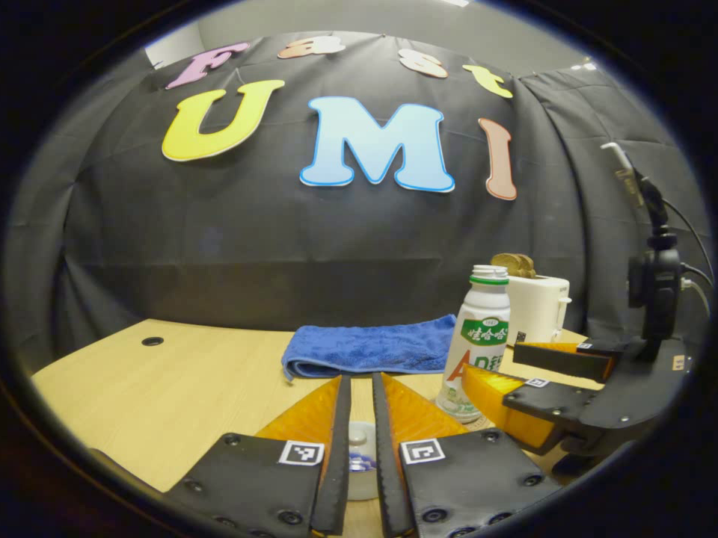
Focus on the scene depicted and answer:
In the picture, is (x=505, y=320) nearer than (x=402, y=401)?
No

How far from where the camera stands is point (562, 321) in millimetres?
397

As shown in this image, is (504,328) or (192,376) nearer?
(504,328)

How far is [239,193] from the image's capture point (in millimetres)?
503

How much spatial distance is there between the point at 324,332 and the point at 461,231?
460 mm

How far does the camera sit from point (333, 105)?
1.728ft

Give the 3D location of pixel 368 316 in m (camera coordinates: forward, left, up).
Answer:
(0.598, -0.023, -0.135)

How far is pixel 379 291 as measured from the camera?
0.591 meters

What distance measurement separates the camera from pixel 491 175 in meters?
0.615

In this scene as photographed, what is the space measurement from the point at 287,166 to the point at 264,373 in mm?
508

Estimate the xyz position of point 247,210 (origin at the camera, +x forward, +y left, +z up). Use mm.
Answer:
(512, 260, 158)

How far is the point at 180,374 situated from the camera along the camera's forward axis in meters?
0.281

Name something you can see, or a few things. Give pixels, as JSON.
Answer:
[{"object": "teapot lid", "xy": [358, 436]}]

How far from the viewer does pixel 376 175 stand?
1.822 ft

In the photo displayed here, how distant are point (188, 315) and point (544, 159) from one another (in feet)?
4.482

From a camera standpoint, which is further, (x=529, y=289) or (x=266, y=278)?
(x=266, y=278)

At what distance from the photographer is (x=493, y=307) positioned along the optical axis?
0.194 m

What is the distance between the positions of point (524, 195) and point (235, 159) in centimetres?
88.8
